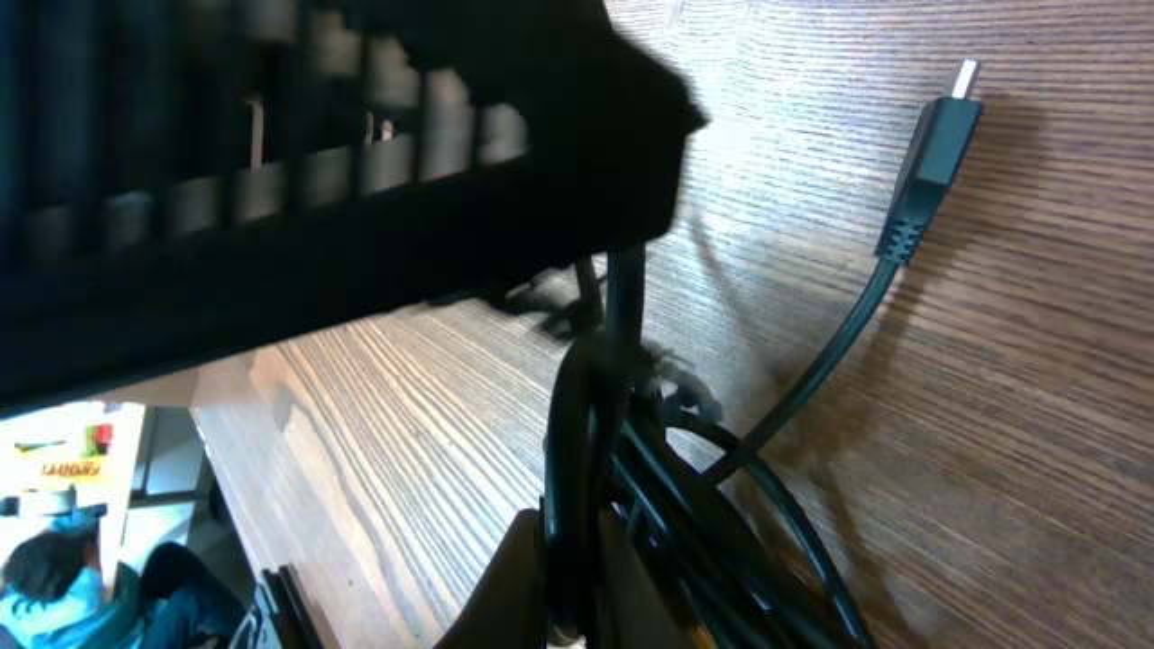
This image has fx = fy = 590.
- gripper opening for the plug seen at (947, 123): 1.3 centimetres
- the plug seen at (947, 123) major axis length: 5.8 centimetres
